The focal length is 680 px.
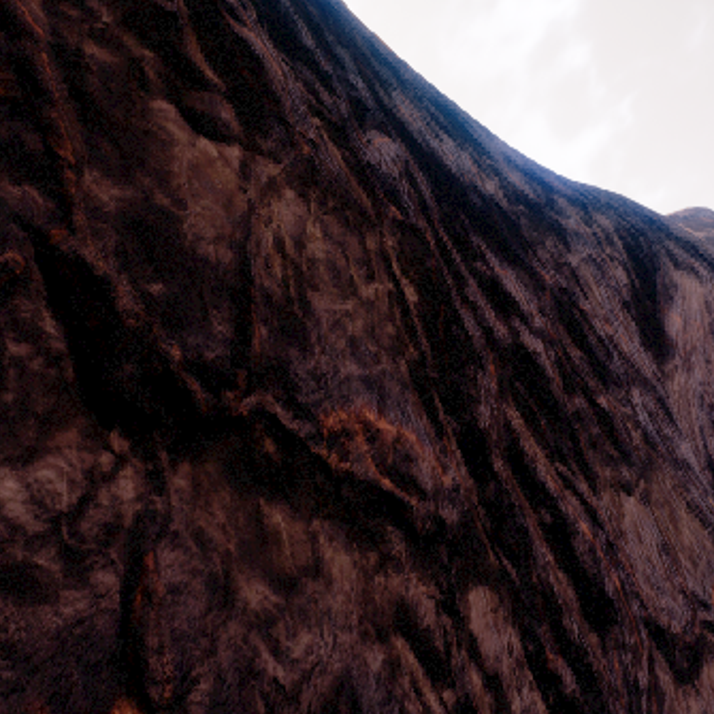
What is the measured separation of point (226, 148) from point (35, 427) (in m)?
1.05

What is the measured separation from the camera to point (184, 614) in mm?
1264

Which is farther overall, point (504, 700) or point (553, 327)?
point (553, 327)

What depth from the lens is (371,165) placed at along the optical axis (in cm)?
282

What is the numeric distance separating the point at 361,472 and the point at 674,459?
13.1 feet

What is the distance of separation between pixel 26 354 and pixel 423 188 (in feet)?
7.92

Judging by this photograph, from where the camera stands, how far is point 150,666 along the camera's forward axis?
1.17 meters

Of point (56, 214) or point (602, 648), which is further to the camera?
point (602, 648)

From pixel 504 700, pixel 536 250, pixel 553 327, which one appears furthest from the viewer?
pixel 536 250

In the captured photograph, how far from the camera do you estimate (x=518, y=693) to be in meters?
2.14

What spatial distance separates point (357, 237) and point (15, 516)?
157cm

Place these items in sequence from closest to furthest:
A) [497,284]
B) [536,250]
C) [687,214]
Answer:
[497,284]
[536,250]
[687,214]

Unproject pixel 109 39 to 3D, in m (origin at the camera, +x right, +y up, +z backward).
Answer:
(-0.59, 0.78, -1.69)

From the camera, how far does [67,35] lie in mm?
1569

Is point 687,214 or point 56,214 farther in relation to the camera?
point 687,214

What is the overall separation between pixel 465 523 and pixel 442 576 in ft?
0.90

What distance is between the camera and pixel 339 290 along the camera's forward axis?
7.14ft

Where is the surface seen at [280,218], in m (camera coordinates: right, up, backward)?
(-0.21, 0.42, -2.05)

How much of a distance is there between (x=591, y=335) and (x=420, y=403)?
281 centimetres

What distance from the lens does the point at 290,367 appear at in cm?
179

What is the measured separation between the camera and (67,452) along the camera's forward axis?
3.95 ft

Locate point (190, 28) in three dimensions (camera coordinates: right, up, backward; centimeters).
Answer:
(-49, 99, -204)

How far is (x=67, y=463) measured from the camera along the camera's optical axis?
1198mm
